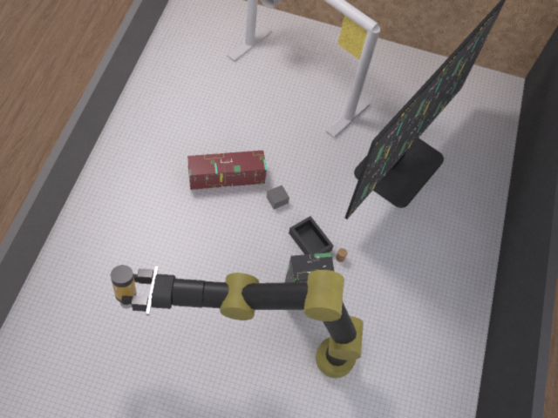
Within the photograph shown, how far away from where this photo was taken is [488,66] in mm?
2089

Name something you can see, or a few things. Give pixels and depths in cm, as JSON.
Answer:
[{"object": "bottle", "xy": [123, 283], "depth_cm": 135.8}, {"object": "monitor", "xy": [412, 126], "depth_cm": 166.3}]

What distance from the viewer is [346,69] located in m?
2.047

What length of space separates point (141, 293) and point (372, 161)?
2.045ft

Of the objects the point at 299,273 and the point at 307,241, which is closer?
the point at 299,273

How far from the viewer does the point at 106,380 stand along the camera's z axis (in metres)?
1.560

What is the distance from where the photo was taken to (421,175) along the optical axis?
1.880 m

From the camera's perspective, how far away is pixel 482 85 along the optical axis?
206.1 centimetres

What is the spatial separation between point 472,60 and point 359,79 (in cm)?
29.3

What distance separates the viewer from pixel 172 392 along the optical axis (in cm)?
156.0

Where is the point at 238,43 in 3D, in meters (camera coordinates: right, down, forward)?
(-0.118, -0.484, 2.059)

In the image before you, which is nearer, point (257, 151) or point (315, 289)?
point (315, 289)

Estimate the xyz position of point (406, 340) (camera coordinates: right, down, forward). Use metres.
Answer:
(0.301, 0.311, 1.664)

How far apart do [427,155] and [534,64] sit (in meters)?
0.435

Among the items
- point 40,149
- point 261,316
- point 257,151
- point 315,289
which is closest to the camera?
point 315,289

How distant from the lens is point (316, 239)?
5.806ft

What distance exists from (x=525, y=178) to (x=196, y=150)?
0.843m

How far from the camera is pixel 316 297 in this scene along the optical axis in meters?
1.274
